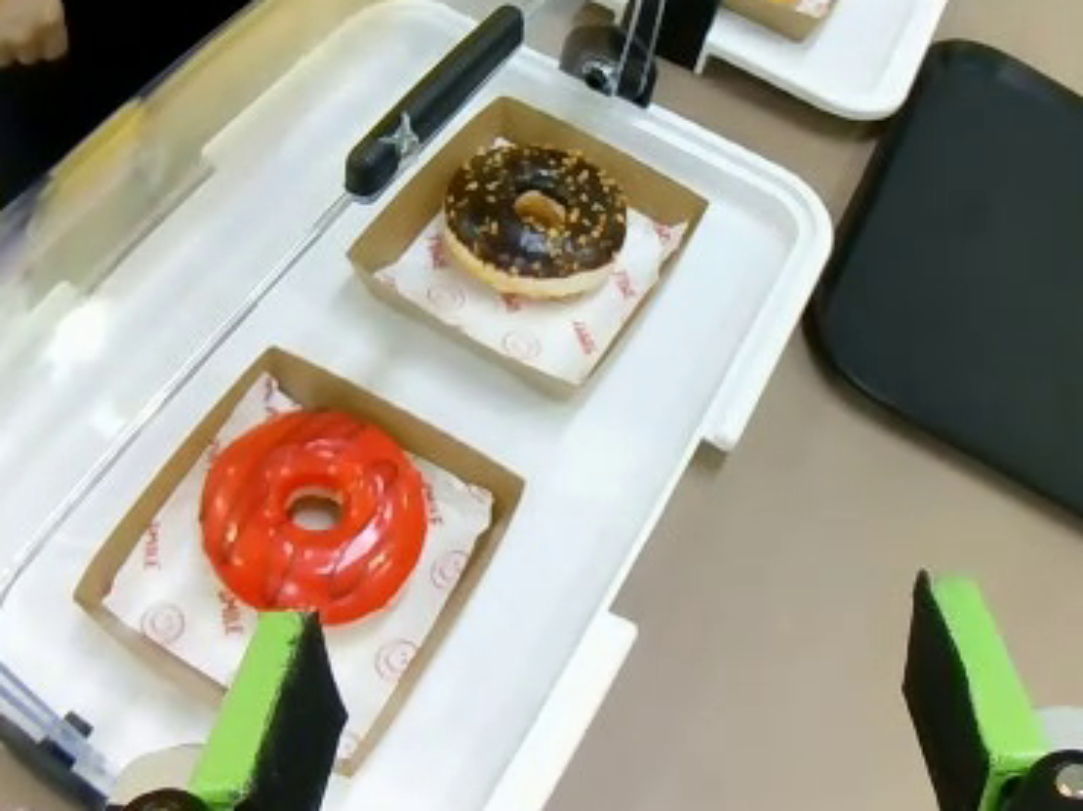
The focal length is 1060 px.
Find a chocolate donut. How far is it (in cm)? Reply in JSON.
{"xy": [534, 218], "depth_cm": 52.4}
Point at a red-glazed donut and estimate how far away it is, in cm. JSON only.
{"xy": [346, 569], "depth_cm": 39.3}
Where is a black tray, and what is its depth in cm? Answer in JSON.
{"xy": [1022, 297], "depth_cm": 58.6}
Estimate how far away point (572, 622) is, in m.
0.43
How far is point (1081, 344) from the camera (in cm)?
57.3
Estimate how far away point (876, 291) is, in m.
0.57
